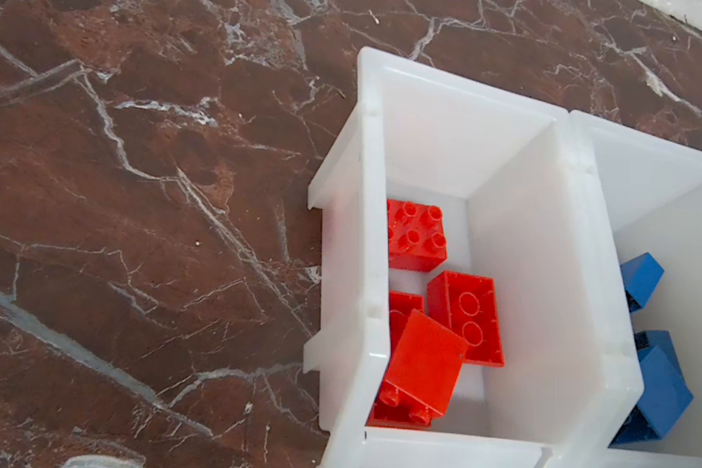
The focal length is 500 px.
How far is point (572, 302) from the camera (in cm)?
23.4
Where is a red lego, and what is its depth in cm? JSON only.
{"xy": [461, 293], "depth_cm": 27.4}
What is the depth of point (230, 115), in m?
0.30
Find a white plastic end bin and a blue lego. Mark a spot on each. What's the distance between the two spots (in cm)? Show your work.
White plastic end bin: pixel (446, 141), depth ≈ 27.4 cm
Blue lego: pixel (664, 402), depth ≈ 25.8 cm
Difference across the image ≈ 16.8 cm
Depth difference = 27.4 - 25.8 = 1.6 cm
Total distance = √(difference across the image² + depth difference²) = √(16.8² + 1.6²) = 16.9 cm
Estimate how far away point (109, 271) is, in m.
0.25
